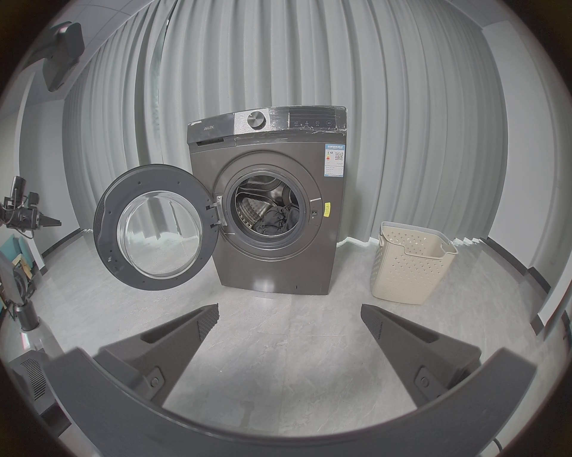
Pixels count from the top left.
Pixel column 272, row 343 or pixel column 382, row 274, which one's closer? Reply in plain English. Closer: pixel column 272, row 343
Could you estimate how much farther pixel column 344, row 309 is from the camera than pixel column 185, row 271? Reply in plain English. Just about 15.4 cm.
how far is it pixel column 301, row 201 to pixel column 185, row 271
Reply in plain English. Roughly 52.7 cm.
Quick one: pixel column 301, row 201 or pixel column 368, row 158, which is farther out from the camera? Reply in plain English. The more distant is pixel column 368, row 158.
How far is pixel column 272, row 343 to pixel column 368, row 158? Reply in plain English. Estimated: 125.4 cm.
depth from camera for pixel column 200, row 139
Reply in plain English. That's 48.4 cm.
